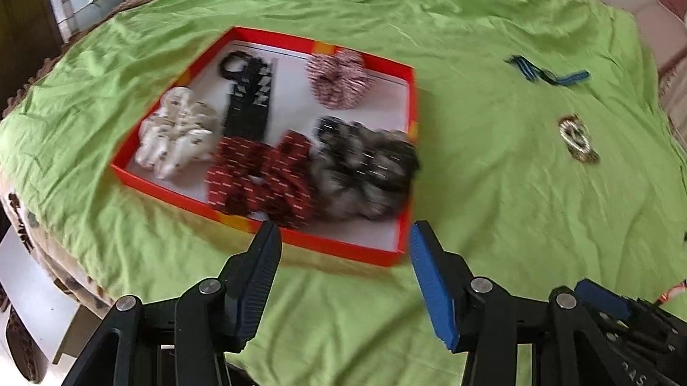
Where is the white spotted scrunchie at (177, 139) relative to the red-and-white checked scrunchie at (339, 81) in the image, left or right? left
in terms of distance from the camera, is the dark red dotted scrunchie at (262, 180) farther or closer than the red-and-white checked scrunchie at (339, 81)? closer
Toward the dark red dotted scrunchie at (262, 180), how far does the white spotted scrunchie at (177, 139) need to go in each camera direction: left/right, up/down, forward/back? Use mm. 91 mm right / 33 mm down / 24 mm back
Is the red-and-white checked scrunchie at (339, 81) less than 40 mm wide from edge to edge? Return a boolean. false
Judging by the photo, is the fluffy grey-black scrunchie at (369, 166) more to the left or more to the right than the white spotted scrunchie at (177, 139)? right
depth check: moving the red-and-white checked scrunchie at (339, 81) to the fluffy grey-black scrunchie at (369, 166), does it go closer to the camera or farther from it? closer
